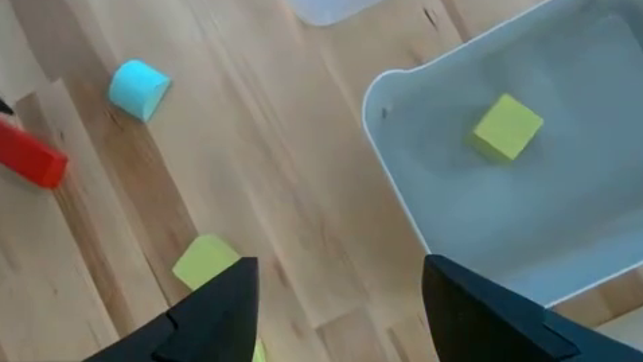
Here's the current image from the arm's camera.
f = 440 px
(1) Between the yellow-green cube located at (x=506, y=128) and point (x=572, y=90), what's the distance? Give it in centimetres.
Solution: 6.6 centimetres
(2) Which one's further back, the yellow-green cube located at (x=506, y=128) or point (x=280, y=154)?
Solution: point (x=280, y=154)
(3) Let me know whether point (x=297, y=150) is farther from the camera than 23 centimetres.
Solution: yes
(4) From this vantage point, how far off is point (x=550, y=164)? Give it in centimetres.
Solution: 29.4 centimetres
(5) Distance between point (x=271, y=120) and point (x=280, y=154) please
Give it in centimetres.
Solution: 2.5 centimetres
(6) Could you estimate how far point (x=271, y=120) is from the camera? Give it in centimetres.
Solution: 31.2 centimetres
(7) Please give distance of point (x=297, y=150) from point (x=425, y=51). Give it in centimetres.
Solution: 11.1 centimetres
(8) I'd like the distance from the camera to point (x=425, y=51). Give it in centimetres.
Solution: 30.8 centimetres
